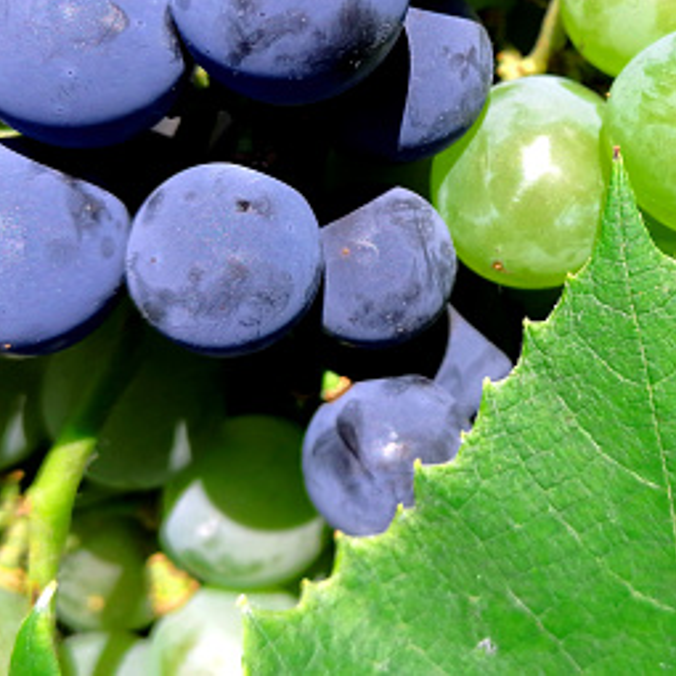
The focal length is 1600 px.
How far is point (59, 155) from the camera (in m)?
0.111
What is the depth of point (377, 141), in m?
0.116
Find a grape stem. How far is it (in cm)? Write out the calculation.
Pixel: (70, 465)
Edge pixels: (30, 595), (128, 316)
Apparent span = sqrt((128 - 30)**2 + (595 - 316)**2) = 296 px
True span ~ 2.3 cm
Distance = focal length * true span / apparent span = 1600 * 2.3 / 296 = 12.4 cm
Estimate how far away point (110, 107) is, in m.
0.105
